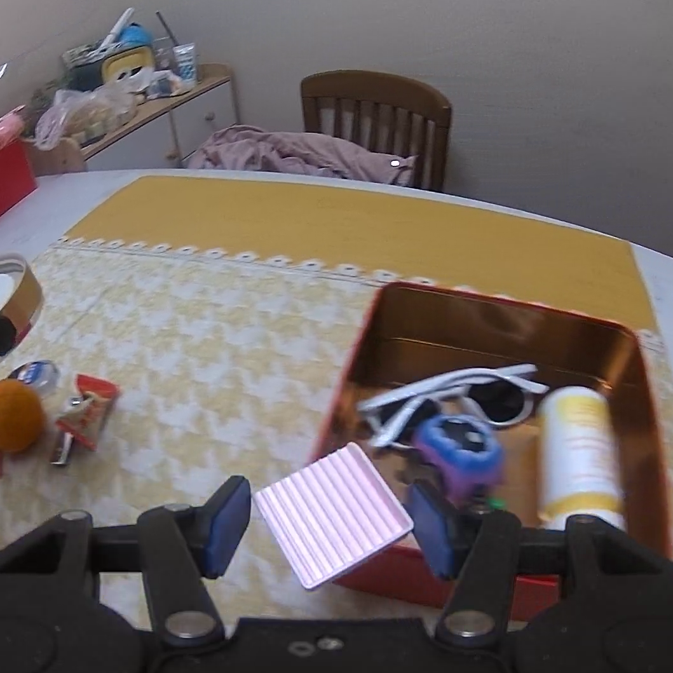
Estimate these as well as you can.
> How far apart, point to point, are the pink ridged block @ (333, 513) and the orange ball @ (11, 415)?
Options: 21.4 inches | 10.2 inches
10.2 inches
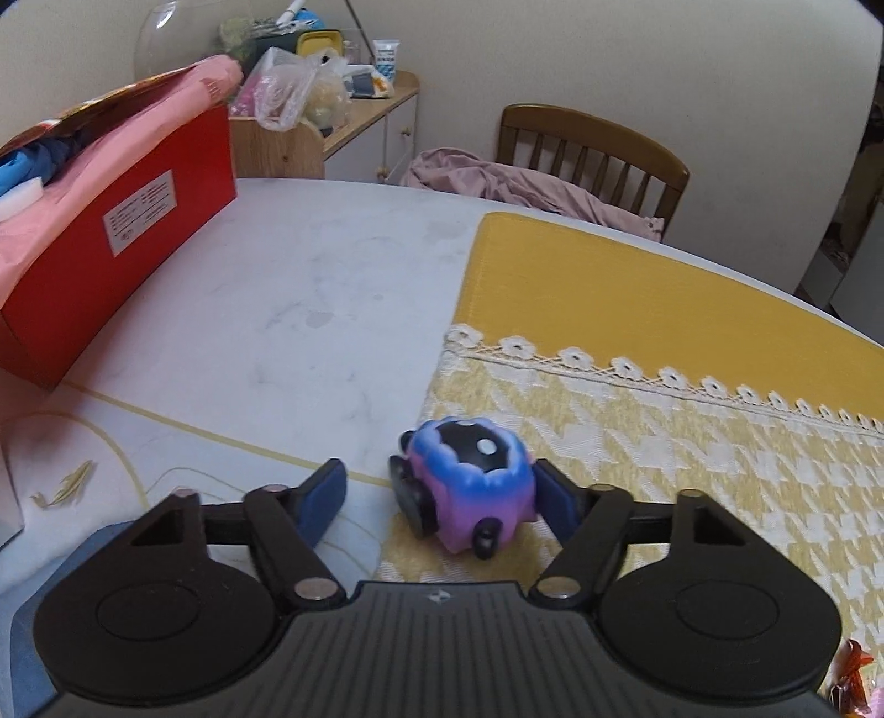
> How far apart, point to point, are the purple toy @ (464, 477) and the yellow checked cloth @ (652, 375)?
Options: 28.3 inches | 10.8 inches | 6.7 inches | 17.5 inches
6.7 inches
